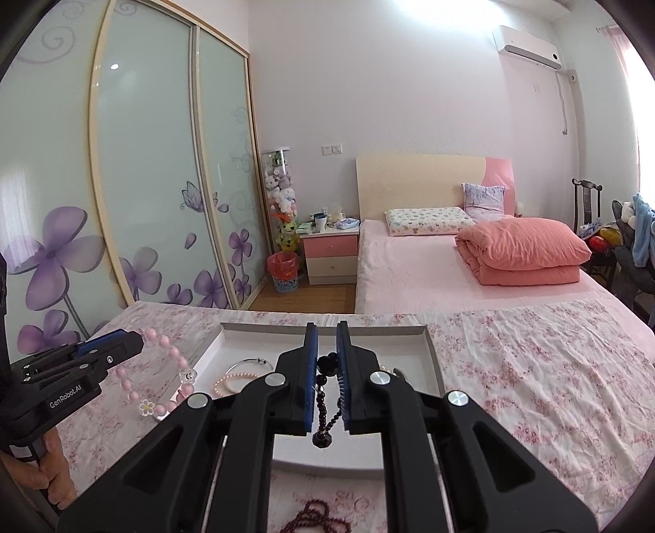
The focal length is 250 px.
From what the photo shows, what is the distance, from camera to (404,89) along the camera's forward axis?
172.7cm

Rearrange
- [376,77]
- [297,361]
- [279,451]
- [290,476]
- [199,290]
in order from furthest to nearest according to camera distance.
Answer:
[376,77], [199,290], [279,451], [290,476], [297,361]

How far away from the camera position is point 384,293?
1089mm

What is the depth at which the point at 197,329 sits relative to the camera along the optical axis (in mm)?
430

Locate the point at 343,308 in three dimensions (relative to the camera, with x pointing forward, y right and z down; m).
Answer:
(1.788, 0.120, 0.297)

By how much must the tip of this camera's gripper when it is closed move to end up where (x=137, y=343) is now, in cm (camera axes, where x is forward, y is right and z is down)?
(2.2, -15.0, 2.4)

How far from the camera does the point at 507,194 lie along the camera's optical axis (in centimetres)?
178.4

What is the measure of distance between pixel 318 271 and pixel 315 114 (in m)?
1.382

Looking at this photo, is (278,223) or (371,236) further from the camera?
(278,223)

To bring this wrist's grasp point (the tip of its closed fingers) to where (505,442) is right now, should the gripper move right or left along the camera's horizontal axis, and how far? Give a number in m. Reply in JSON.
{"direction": "right", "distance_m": 0.048}

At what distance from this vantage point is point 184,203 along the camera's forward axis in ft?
4.132

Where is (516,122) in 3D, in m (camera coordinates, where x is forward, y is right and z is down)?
(1.602, 1.805, -1.371)

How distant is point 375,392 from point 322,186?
7.319 ft

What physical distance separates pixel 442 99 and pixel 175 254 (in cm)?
235.9

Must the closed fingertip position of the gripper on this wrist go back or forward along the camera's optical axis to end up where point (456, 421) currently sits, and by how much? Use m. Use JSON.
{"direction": "back", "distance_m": 0.074}

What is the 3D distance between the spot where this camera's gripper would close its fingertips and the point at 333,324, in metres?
0.296

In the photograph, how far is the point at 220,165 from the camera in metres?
1.575

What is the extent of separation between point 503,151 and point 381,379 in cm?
258.4

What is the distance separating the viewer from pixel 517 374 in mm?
239

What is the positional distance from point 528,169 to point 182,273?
2.984 m

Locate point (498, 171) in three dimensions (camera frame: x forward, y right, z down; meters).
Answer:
(1.772, 1.541, -0.850)

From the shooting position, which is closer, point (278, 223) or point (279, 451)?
point (279, 451)

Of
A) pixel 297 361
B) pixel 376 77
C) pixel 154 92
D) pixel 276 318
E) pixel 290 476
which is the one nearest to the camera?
pixel 297 361

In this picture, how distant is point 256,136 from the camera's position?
6.746 ft

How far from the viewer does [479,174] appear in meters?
1.827

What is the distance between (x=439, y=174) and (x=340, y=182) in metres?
0.867

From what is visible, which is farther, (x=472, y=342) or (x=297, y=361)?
(x=472, y=342)
